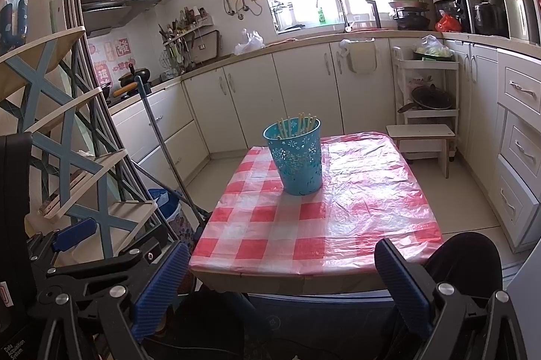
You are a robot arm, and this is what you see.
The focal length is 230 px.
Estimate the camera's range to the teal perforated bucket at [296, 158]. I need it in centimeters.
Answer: 49.3 cm
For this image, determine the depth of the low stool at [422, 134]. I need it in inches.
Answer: 39.6 in
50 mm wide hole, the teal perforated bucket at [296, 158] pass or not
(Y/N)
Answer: N
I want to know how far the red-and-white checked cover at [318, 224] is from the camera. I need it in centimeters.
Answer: 46.0 cm
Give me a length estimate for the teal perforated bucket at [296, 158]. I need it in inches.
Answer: 7.7 in
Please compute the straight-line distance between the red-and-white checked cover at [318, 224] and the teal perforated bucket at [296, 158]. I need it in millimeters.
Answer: 148 mm
